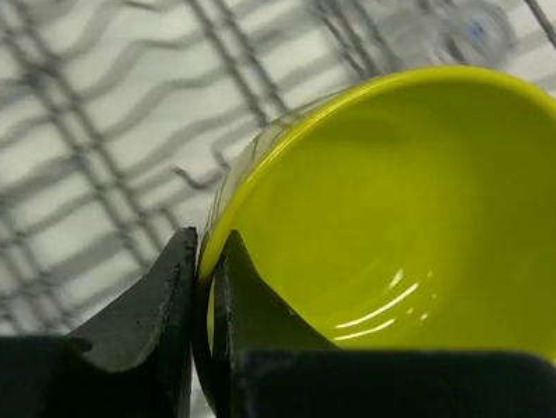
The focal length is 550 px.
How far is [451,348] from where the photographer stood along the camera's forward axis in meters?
0.184

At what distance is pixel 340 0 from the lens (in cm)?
36.9

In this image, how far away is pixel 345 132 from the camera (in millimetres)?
166

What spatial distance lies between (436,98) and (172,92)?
234 millimetres

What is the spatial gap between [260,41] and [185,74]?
0.056 m

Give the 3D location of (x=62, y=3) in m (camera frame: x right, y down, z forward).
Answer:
(-0.141, -0.134, 0.338)

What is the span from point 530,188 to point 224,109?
0.231 m

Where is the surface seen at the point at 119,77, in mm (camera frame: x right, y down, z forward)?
(-103, -86, 344)

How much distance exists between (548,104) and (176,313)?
0.330 feet

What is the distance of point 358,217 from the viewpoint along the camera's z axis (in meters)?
0.180

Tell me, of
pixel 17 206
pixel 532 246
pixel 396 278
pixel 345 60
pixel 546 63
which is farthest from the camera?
pixel 546 63

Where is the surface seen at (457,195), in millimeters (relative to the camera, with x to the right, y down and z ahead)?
(56, -5, 177)

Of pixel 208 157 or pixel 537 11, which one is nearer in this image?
pixel 208 157

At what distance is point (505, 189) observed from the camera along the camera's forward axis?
0.167m

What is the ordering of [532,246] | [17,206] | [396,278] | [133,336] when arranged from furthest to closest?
1. [17,206]
2. [396,278]
3. [532,246]
4. [133,336]

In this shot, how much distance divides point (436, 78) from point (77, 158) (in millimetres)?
268

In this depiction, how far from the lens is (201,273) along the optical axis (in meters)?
0.121

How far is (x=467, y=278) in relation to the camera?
0.182 metres

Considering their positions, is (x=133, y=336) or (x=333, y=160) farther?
(x=333, y=160)

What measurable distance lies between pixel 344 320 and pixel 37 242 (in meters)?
0.227

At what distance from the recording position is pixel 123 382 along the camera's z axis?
60 millimetres

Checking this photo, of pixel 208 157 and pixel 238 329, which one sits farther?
pixel 208 157

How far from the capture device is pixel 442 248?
0.185 metres
